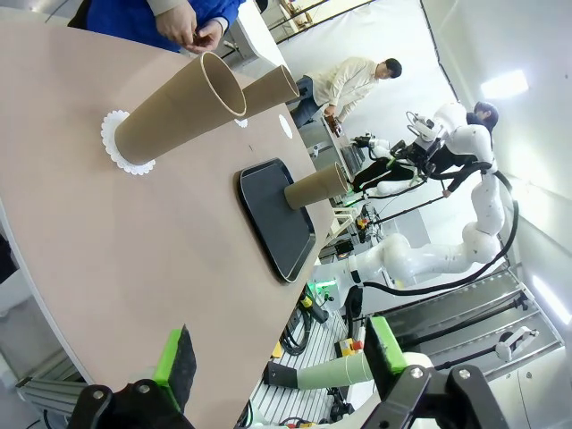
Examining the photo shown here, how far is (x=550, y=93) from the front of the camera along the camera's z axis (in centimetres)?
187.8

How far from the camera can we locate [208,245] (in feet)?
1.59

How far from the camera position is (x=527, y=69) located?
204.9cm

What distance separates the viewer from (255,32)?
137.5 cm

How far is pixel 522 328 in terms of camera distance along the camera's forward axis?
3.908ft

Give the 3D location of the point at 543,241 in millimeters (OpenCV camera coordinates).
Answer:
(2984, 272, 2866)

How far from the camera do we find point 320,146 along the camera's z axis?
9.034 feet

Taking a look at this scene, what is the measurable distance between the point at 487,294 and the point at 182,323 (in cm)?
447.2

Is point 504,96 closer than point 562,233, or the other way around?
point 562,233

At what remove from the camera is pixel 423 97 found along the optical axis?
10.223ft

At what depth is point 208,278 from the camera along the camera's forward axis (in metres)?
0.46

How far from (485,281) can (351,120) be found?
2.92 metres

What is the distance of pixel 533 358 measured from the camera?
2378mm

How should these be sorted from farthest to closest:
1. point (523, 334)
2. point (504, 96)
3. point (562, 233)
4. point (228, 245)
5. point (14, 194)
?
point (504, 96) > point (562, 233) > point (523, 334) > point (228, 245) > point (14, 194)

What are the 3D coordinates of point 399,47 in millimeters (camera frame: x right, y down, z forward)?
(1171, -1722, 2825)

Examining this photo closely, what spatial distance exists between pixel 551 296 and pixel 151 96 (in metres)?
4.14

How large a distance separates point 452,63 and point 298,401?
4261 mm

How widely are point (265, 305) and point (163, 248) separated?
0.25 meters

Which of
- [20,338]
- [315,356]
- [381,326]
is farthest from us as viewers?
[315,356]

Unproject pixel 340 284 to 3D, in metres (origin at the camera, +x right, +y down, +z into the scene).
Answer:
(0.214, 0.252, 1.196)

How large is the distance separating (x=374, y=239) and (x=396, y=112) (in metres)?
1.46

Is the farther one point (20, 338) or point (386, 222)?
point (386, 222)
